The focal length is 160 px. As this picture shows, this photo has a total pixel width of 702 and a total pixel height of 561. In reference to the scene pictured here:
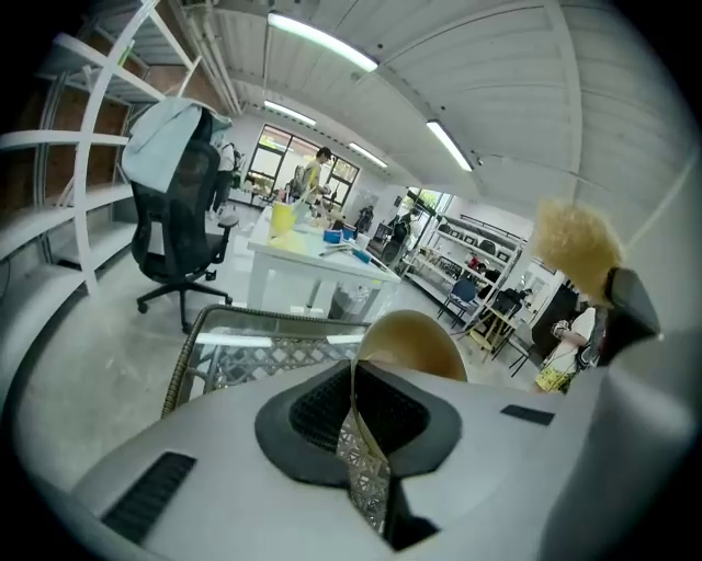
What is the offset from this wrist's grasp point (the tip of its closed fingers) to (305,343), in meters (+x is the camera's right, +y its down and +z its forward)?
(-0.112, 0.096, 0.249)

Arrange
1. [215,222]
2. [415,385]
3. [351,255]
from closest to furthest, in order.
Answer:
1. [415,385]
2. [351,255]
3. [215,222]

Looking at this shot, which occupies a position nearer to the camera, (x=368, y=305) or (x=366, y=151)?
(x=368, y=305)

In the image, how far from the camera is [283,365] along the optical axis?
0.286 meters

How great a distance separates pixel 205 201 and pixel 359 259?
0.746 m

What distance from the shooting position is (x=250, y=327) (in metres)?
0.321

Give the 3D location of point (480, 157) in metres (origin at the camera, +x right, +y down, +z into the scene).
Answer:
(2.222, -2.085, 1.997)

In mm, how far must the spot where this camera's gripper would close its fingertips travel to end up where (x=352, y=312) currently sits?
1110

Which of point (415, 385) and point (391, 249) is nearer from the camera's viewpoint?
point (415, 385)

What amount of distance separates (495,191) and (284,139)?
213.42 inches

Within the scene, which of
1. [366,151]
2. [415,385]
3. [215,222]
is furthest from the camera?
[366,151]

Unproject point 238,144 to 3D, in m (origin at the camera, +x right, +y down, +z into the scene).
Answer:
(-2.973, -3.582, 3.133)

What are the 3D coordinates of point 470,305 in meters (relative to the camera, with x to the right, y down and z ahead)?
(2.101, 0.467, 2.531)

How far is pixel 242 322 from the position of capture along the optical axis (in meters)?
0.318

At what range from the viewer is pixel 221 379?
0.203 metres

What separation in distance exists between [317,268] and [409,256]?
3998mm

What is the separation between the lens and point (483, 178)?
8.311ft

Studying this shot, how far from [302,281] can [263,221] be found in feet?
4.301

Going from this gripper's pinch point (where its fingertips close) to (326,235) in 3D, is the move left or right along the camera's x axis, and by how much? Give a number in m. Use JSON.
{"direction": "left", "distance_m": 0.119}

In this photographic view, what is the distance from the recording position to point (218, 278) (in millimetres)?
1333

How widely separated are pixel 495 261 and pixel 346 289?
304.9cm

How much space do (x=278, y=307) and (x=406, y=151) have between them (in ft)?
13.432

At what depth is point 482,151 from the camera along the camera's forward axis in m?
1.852

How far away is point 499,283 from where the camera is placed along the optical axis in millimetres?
2480

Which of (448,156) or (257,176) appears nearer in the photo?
(448,156)

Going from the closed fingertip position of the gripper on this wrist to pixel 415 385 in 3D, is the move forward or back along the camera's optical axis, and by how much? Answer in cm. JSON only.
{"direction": "back", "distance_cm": 4.2}

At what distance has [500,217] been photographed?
12.083 feet
